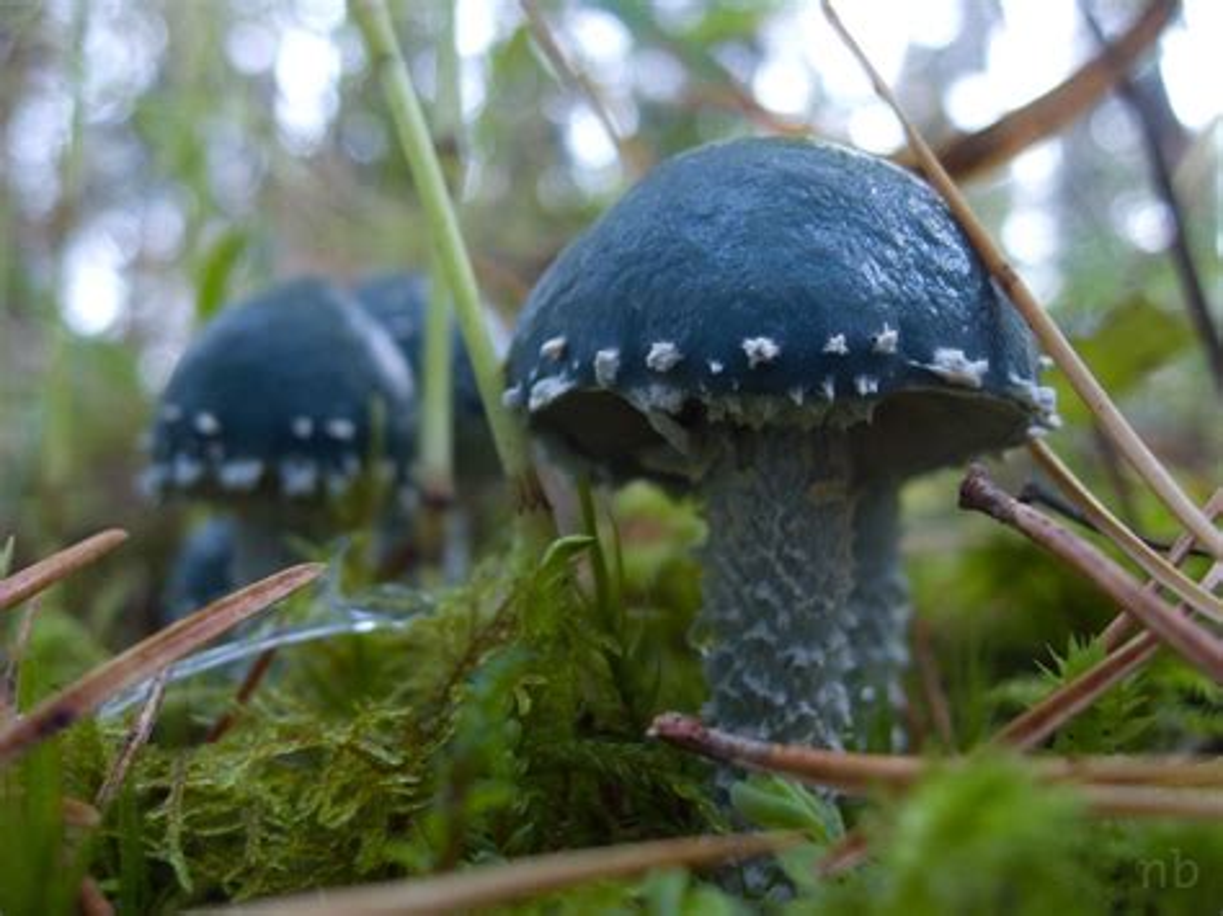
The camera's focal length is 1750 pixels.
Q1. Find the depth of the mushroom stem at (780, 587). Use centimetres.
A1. 14.1 centimeters

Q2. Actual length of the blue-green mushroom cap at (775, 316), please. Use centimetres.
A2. 3.7 centimeters

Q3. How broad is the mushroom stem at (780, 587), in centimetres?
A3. 1.2 centimeters

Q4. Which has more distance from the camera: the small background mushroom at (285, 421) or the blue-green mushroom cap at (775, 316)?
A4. The small background mushroom

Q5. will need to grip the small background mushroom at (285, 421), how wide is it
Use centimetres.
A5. 3.1 centimeters

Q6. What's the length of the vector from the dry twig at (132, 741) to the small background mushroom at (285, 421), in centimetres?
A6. 7.4 centimeters

